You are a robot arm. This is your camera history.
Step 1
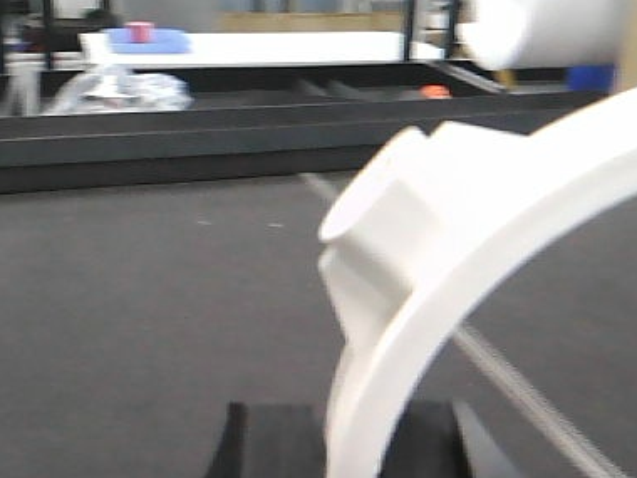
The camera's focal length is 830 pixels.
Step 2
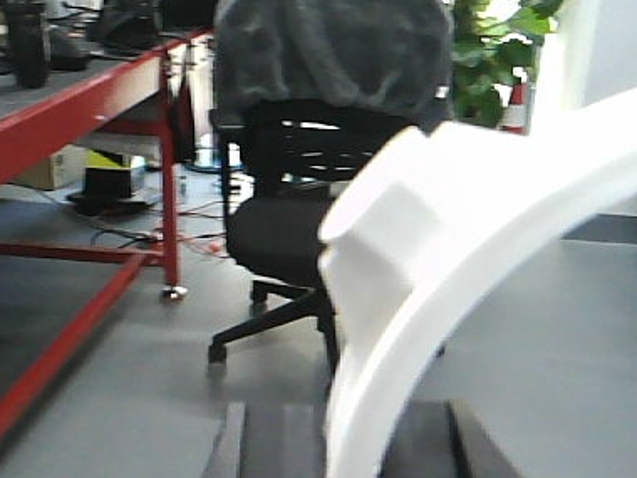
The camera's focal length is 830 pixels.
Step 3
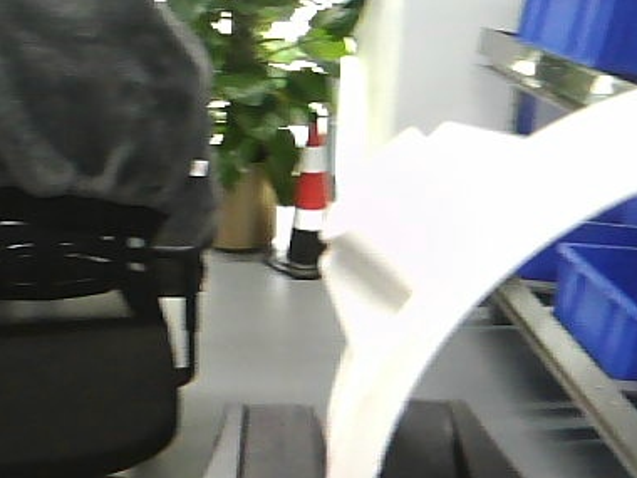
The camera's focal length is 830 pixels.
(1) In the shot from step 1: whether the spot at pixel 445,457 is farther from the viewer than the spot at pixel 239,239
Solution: no
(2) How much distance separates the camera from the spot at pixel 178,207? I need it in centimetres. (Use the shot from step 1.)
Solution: 116.9 cm
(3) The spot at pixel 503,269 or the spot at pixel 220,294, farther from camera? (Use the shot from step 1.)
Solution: the spot at pixel 220,294
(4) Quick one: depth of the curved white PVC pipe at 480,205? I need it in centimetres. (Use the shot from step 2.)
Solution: 8.5 cm
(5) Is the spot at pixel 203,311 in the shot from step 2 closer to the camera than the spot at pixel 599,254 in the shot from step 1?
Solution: no
